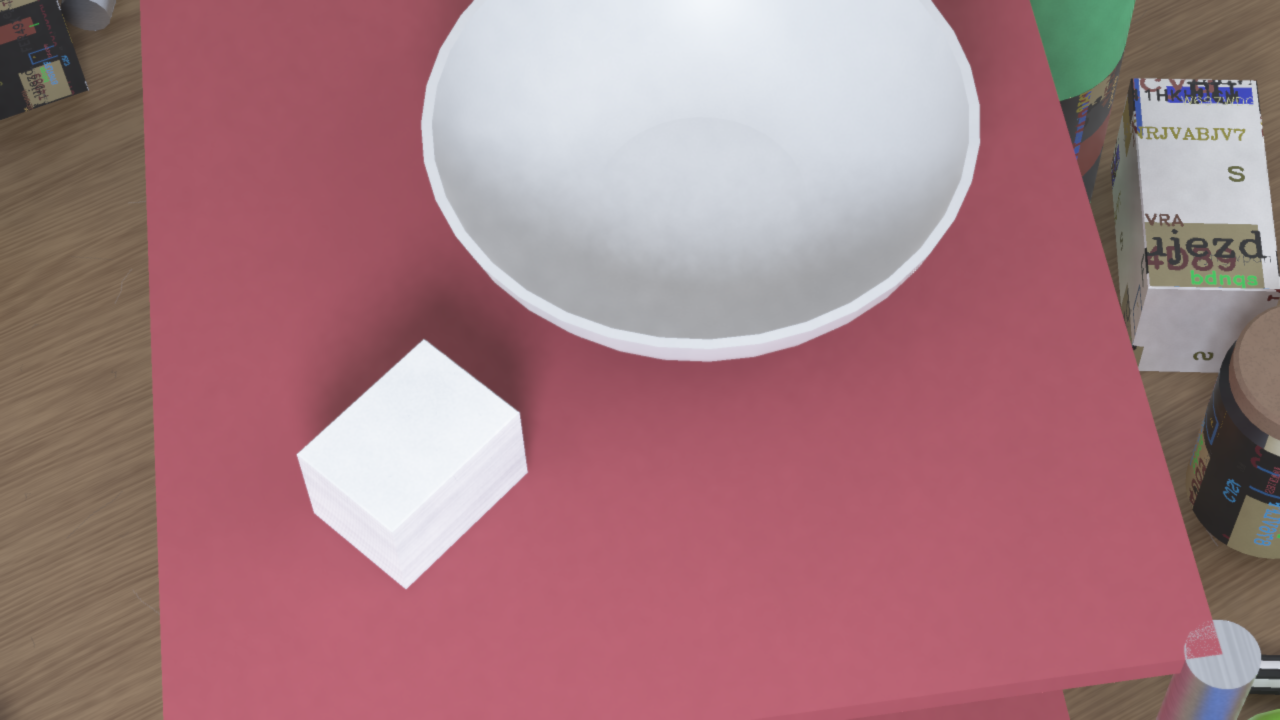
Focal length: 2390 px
The depth of the box near (x=1192, y=220) is 111.9 centimetres.
The depth of the block near (x=414, y=462) is 63.7 centimetres.
The depth of the bowl near (x=700, y=162) is 72.4 centimetres.
The depth of the point at (x=253, y=346) is 69.8 centimetres.
The depth of the point at (x=1243, y=413) is 103.2 centimetres.
The depth of the point at (x=58, y=228) is 122.4 centimetres.
